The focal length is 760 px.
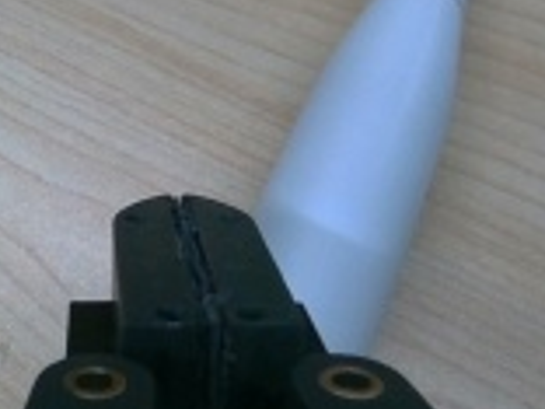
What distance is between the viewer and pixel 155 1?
0.159 meters

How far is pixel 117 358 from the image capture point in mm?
73

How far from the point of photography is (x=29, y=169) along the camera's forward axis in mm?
142

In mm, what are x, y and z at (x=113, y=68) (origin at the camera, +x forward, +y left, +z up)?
(152, 32, 28)

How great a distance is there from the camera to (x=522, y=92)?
0.509 feet

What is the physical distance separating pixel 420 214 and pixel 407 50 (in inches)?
1.14

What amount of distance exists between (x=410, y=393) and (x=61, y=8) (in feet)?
0.386

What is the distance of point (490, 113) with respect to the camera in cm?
15.3

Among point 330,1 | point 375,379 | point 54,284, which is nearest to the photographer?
point 375,379

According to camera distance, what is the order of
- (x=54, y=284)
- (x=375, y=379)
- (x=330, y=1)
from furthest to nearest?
(x=330, y=1)
(x=54, y=284)
(x=375, y=379)

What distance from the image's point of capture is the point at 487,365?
13.3 centimetres

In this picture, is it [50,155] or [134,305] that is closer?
[134,305]

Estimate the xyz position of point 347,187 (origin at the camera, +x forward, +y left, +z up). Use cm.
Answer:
(11.9, -1.0, 0.3)

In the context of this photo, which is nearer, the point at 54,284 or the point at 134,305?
the point at 134,305

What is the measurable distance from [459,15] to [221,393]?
0.101 meters

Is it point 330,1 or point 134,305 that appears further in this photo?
point 330,1

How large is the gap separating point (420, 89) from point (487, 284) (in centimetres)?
3.5

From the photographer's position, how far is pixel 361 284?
106 millimetres

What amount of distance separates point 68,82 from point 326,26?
53 millimetres

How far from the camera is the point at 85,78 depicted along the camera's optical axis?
0.150 meters

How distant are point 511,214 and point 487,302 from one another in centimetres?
1.7

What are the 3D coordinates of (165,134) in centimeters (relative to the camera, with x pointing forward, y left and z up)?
(14.7, 2.1, 1.4)

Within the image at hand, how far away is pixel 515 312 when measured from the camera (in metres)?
0.137
